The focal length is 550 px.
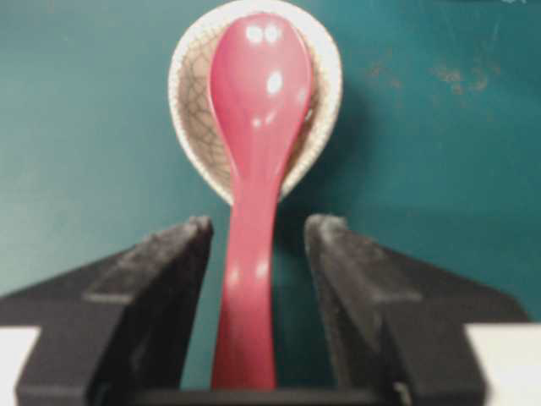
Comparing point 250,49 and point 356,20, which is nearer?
point 250,49

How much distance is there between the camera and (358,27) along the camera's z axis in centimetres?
24.6

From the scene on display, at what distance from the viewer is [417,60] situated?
0.778ft

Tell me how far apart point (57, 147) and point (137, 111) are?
0.114 feet

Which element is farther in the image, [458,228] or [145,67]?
[145,67]

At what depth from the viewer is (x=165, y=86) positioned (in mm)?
232

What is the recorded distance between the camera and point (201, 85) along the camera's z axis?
21.0 centimetres

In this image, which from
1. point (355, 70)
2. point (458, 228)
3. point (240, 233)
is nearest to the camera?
point (240, 233)

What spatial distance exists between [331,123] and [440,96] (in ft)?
0.216

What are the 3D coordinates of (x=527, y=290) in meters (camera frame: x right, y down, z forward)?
(0.089, 0.027, 0.188)

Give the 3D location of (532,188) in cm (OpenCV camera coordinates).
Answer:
(10.0, -0.9, 20.7)

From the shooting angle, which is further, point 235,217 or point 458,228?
point 458,228

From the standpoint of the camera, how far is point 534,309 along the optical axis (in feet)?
0.607

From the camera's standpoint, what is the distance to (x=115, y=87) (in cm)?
23.2

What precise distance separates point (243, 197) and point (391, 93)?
0.092 m

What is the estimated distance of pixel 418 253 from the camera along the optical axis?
0.195m

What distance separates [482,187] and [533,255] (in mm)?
31

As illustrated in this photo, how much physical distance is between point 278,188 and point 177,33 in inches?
4.34

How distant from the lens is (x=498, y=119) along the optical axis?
22.2cm

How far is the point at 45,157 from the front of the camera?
216 mm

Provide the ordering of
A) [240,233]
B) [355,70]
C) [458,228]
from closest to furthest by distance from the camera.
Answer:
[240,233], [458,228], [355,70]

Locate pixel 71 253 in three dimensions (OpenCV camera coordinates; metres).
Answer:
(-0.070, 0.015, 0.196)

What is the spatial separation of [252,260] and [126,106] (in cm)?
9.8
